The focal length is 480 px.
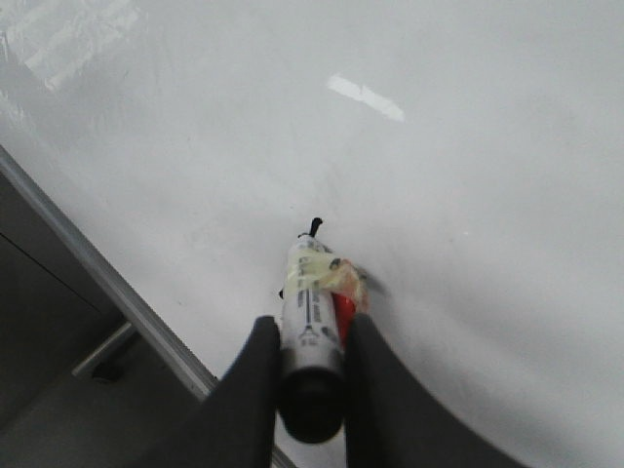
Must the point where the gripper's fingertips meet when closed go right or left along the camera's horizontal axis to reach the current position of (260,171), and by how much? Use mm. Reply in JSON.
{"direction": "left", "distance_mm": 28}

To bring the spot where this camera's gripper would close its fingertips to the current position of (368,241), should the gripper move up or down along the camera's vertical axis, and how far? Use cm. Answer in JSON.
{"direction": "up", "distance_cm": 2.4}

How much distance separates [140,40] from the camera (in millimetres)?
285

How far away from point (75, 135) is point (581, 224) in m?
0.331

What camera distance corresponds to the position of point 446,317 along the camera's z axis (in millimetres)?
187

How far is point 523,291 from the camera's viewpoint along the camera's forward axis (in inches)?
6.58

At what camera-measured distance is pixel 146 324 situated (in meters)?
0.312

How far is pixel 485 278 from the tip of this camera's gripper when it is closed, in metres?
0.085

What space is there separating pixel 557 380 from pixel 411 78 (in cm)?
11.9

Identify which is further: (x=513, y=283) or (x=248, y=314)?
(x=248, y=314)

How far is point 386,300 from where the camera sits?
0.666 ft

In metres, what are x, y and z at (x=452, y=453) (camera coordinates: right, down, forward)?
(0.018, 0.030, 0.063)

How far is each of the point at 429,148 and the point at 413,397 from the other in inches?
4.77

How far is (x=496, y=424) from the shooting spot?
180 mm

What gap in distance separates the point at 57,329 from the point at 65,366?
0.530 ft

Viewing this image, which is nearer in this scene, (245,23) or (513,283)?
(513,283)

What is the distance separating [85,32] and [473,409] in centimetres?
32.4

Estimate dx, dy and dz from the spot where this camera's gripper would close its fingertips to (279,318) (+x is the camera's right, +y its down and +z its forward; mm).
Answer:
(-19, 16, 126)

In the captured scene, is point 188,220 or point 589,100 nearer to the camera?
point 589,100

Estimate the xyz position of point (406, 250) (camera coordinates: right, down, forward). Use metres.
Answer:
(0.037, 0.011, 0.194)

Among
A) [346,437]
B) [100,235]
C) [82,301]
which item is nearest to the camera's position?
[346,437]

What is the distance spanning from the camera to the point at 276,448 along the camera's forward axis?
0.091 m

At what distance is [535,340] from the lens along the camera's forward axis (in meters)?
0.167

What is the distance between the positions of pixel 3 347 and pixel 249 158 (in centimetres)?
115.7

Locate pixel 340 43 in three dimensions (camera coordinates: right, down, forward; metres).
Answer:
(0.010, -0.075, 0.200)

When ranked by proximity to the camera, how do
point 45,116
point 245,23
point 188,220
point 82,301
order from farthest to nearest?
point 82,301 > point 45,116 > point 188,220 > point 245,23

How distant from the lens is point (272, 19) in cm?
22.1
